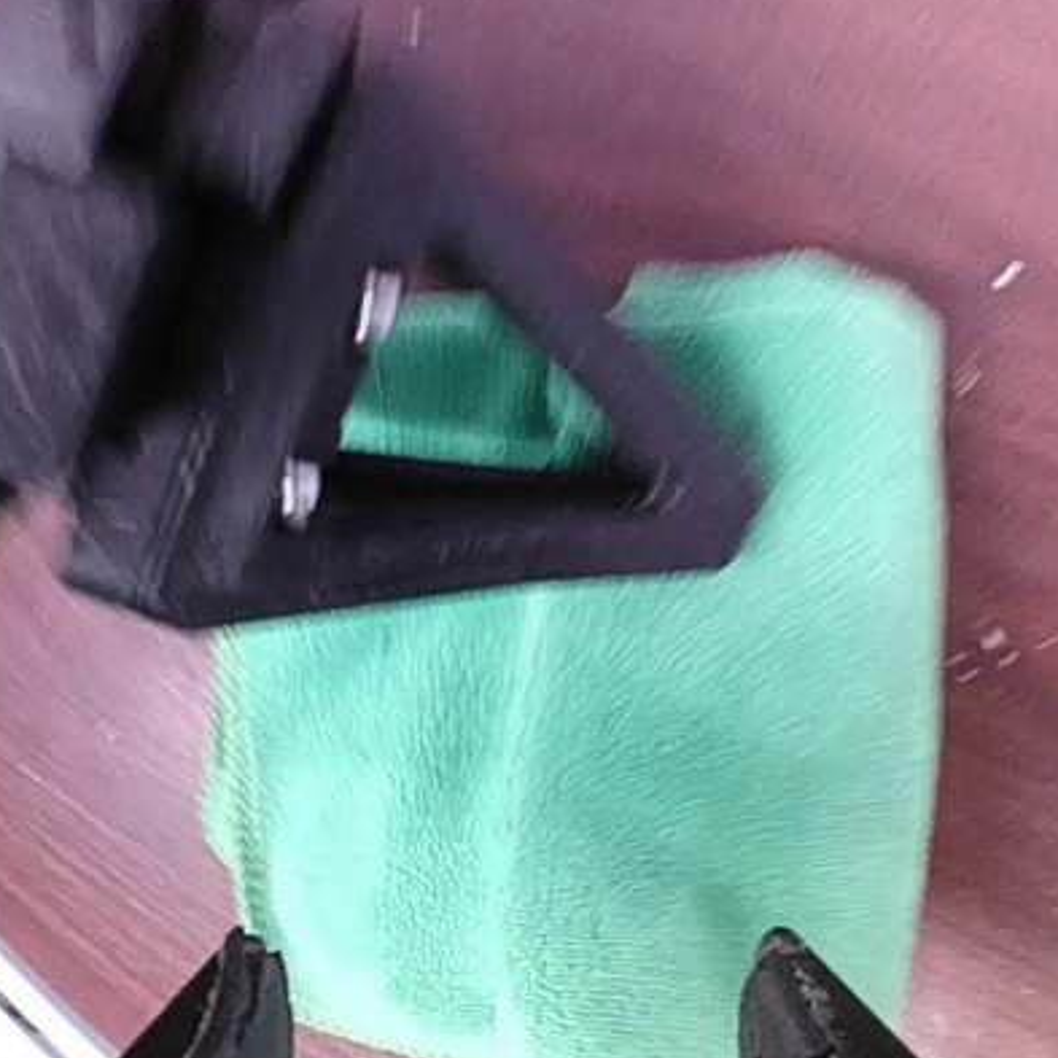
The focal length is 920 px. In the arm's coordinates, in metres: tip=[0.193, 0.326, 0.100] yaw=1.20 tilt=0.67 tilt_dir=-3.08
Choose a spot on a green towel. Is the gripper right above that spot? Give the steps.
Green towel: at (580, 773)
Going straight down, the gripper lands at: (597, 893)
Gap right in the picture ≈ -0.002 m
Gap up in the picture ≈ 0.020 m
Picture right, in the arm's axes = (cos(yaw), sin(yaw)) = (cos(1.20), sin(1.20)) = (0.362, 0.932)
Picture up, in the arm's axes = (-sin(yaw), cos(yaw)) = (-0.932, 0.362)
Move = gap right * picture right + gap up * picture up = -0.002 * (0.362, 0.932) + 0.020 * (-0.932, 0.362) = (-0.019, 0.005) m
Goal = tip + move = (0.193, 0.326) + (-0.019, 0.005) = (0.174, 0.331) m
Length of the move = sqrt((-0.019)^2 + 0.005^2) = 0.01965 m
Lined up (within 0.02 m)? 0.01965 < 0.02, so yes
